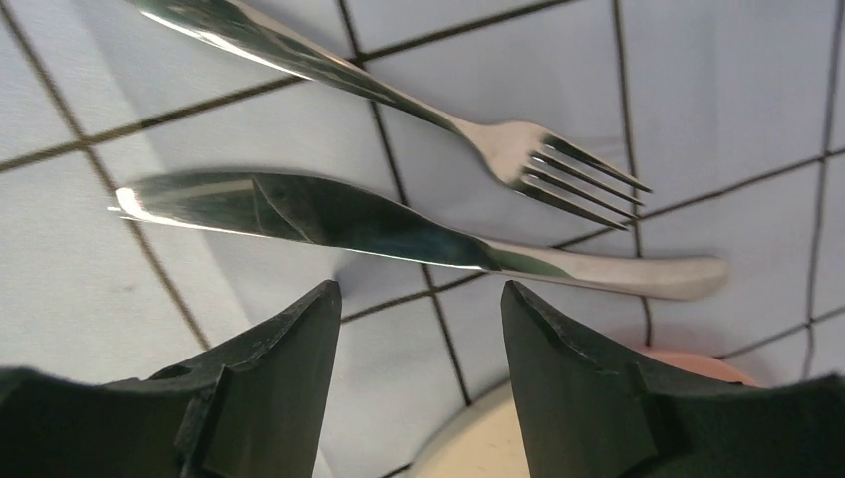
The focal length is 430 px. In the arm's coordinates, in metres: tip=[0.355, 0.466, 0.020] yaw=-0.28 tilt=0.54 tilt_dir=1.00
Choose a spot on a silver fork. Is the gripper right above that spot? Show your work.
Silver fork: at (520, 148)
Where the gripper would land: (418, 278)
Offset right in the image: about 0.035 m
Offset up in the image: about 0.045 m
Image right, in the arm's axes = (cos(yaw), sin(yaw)) = (cos(-0.28), sin(-0.28)) = (0.961, -0.276)
Image up, in the arm's axes = (-sin(yaw), cos(yaw)) = (0.276, 0.961)
Move = offset right * image right + offset up * image up = 0.035 * (0.961, -0.276) + 0.045 * (0.276, 0.961) = (0.046, 0.034) m
New position = tip + move = (0.355, 0.466) + (0.046, 0.034) = (0.401, 0.500) m
Length of the move = sqrt(0.046^2 + 0.034^2) = 0.057 m
Lined up (within 0.02 m)? 0.057 >= 0.02, so no
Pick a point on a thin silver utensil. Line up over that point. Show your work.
Thin silver utensil: at (309, 209)
Where the gripper would land: (418, 278)
Offset right in the image: about -0.036 m
Offset up in the image: about 0.028 m
Image right, in the arm's axes = (cos(yaw), sin(yaw)) = (cos(-0.28), sin(-0.28)) = (0.961, -0.276)
Image up, in the arm's axes = (-sin(yaw), cos(yaw)) = (0.276, 0.961)
Move = offset right * image right + offset up * image up = -0.036 * (0.961, -0.276) + 0.028 * (0.276, 0.961) = (-0.027, 0.037) m
New position = tip + move = (0.355, 0.466) + (-0.027, 0.037) = (0.328, 0.503) m
Length of the move = sqrt((-0.027)^2 + 0.037^2) = 0.046 m
Lined up before moving (within 0.02 m)? 0.046 >= 0.02, so no
